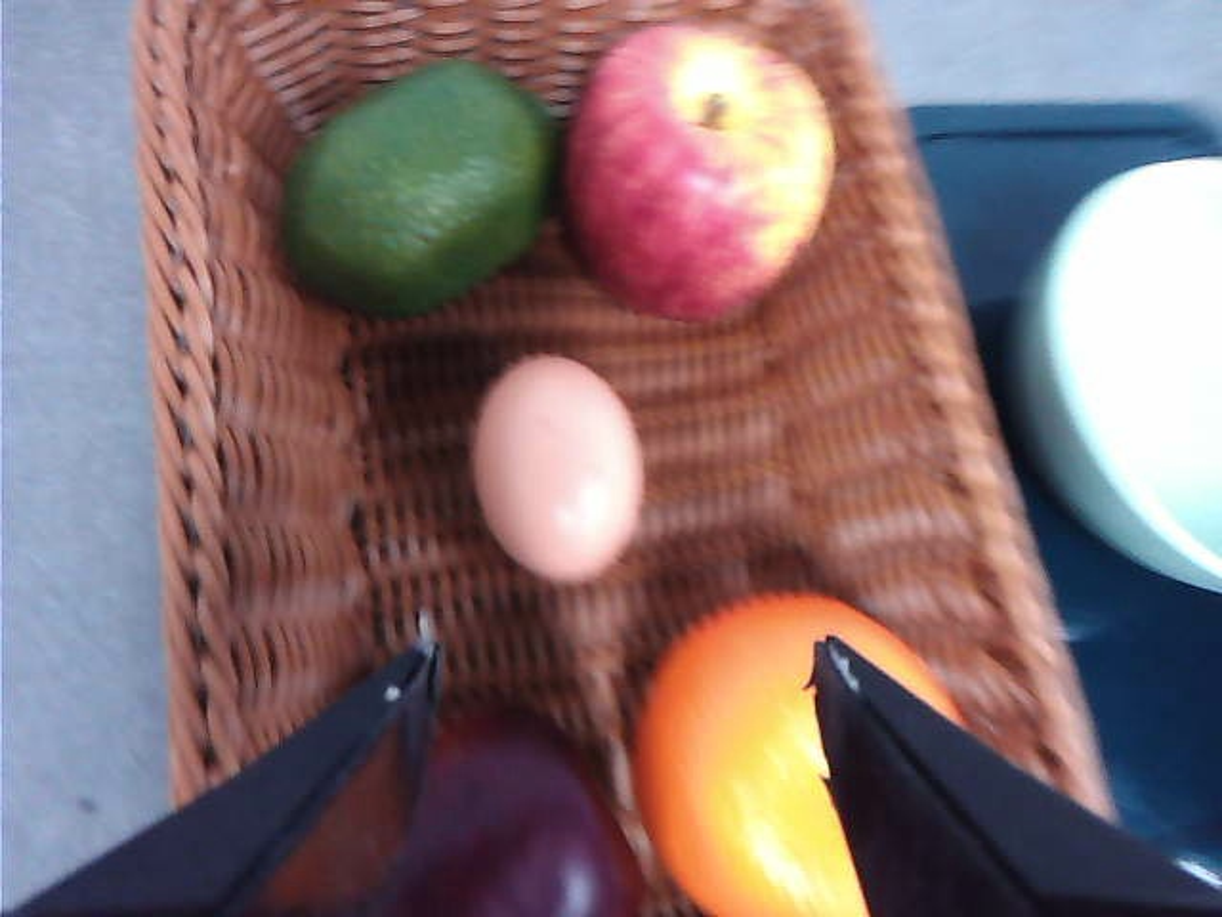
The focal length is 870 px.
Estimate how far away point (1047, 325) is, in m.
0.251
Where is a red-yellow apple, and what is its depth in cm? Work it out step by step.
Pixel: (697, 172)
Edges: (569, 140), (821, 209)
Size in the image = √((821 − 569)² + (209 − 140)²) = 261 px
Physical size ≈ 6.9 cm
Distance from the camera = focal length × physical size ÷ size in the image = 870 × 6.9 ÷ 261 = 23.0 cm
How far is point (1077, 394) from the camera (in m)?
0.240
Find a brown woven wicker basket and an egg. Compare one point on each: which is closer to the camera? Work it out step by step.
Brown woven wicker basket: at (821, 438), depth ≈ 26.0 cm
Egg: at (558, 469), depth ≈ 21.5 cm
Depths: 21.5 < 26.0
Answer: egg
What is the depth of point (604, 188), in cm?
22.1
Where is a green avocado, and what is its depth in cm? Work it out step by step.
Pixel: (417, 191)
Edges: (295, 271), (543, 111)
Size in the image = √((543 − 295)² + (271 − 111)²) = 295 px
Physical size ≈ 7.8 cm
Distance from the camera = focal length × physical size ÷ size in the image = 870 × 7.8 ÷ 295 = 23.0 cm
